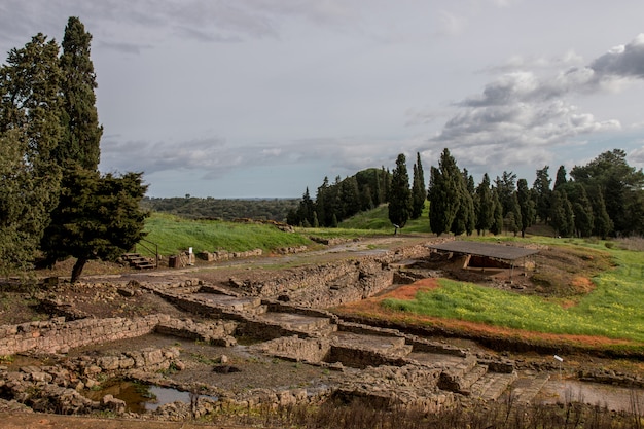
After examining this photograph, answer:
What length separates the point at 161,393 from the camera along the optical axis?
41.4 ft

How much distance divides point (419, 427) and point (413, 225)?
206ft

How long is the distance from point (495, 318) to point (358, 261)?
13.1 metres

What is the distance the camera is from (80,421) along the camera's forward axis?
8898 mm

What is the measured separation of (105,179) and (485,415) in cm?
1693

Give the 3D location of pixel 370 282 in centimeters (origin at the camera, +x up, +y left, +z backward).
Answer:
(-423, -304, -3316)

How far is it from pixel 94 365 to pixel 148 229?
933 inches

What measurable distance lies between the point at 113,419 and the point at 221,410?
99.0 inches

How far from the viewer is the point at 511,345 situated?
24.2 metres

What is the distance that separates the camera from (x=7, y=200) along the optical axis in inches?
649

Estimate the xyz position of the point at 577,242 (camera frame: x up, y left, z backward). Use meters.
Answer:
(-3.32, -30.56, -63.69)

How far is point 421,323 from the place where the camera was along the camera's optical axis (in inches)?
1010

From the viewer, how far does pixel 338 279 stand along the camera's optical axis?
33625mm

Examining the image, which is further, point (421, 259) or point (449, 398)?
point (421, 259)

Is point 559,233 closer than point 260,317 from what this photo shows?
No

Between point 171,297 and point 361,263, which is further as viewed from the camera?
point 361,263

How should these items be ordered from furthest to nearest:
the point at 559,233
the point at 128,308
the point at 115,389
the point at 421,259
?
1. the point at 559,233
2. the point at 421,259
3. the point at 128,308
4. the point at 115,389

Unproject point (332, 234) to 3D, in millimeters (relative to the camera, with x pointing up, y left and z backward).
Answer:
(-2116, -1169, -57656)

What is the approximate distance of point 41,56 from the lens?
59.9ft

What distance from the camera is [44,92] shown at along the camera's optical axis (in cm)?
1844

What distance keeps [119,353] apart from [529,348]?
693 inches

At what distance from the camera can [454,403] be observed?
14.4 meters

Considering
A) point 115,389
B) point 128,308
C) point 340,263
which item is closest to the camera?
point 115,389
